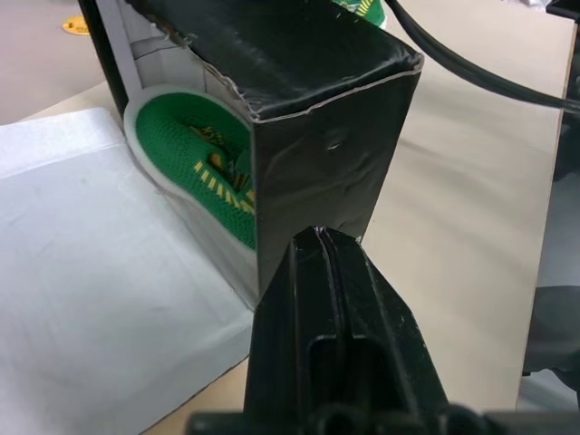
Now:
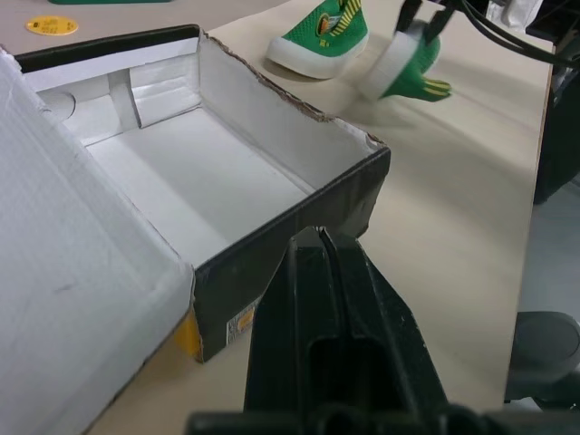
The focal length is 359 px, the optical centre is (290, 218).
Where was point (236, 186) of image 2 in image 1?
hidden
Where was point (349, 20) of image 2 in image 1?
[367, 7]
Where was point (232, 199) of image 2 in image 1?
hidden
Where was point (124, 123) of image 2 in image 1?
hidden
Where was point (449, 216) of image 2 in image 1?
[468, 193]
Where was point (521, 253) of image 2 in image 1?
[539, 227]
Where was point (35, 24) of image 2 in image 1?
[70, 25]
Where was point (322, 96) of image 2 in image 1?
hidden
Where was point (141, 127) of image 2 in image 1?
hidden
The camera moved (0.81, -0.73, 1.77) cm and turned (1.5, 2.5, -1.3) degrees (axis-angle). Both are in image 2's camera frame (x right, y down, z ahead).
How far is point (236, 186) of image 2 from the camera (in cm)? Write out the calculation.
In image 1: hidden, so can't triangulate
Depth by eye: about 24.2 cm
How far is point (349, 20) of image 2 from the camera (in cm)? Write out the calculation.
In image 1: (367, 7)
Lens distortion: small
Corrected for the turn = (367, 7) rotated by (-1.5, -2.5, 1.3) degrees = (354, 23)
Parallax in x = 354 - 349 = 5 px, too small to triangulate
Depth by eye: about 40.2 cm
